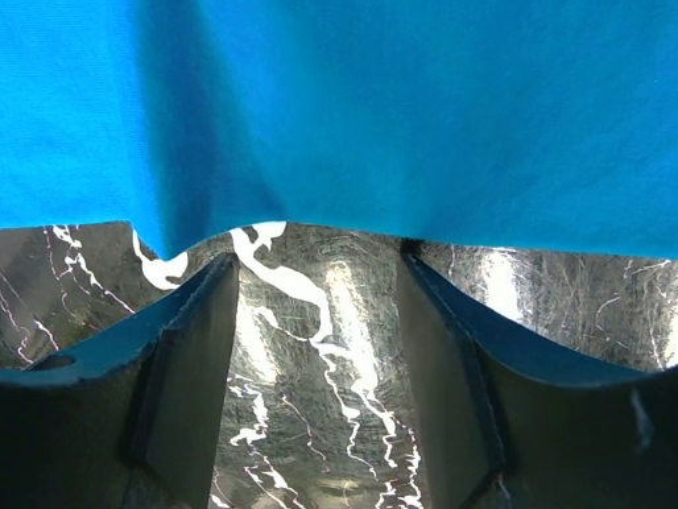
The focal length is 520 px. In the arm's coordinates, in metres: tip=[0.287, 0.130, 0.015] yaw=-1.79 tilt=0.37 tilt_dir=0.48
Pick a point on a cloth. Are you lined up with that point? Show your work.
Cloth: pixel (472, 61)
Spot straight below the gripper: (322, 248)
Error right in the image ≈ 0.035 m
Error up in the image ≈ 0.061 m
Image right, in the arm's axes = (cos(yaw), sin(yaw)) = (cos(-1.79), sin(-1.79)) = (-0.217, -0.976)
Image up, in the arm's axes = (-sin(yaw), cos(yaw)) = (0.976, -0.217)
Move = error right · image right + error up · image up = 0.035 · (-0.217, -0.976) + 0.061 · (0.976, -0.217) = (0.052, -0.047) m
Goal = tip + move = (0.287, 0.130) + (0.052, -0.047) = (0.339, 0.083) m
Distance to move = √(0.052² + (-0.047)²) = 0.070 m
Lined up (within 0.02 m)? 0.070 ≥ 0.02, so no
